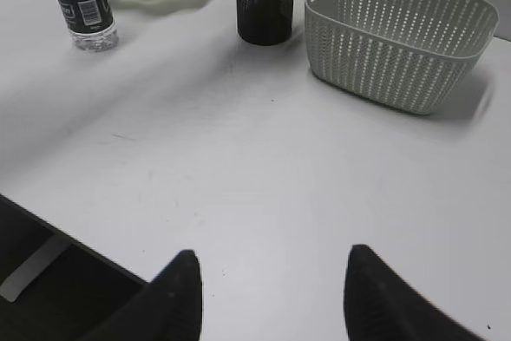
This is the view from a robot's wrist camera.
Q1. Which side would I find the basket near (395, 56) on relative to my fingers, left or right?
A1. From what I can see, right.

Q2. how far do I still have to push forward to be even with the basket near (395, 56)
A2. 360 mm ahead.

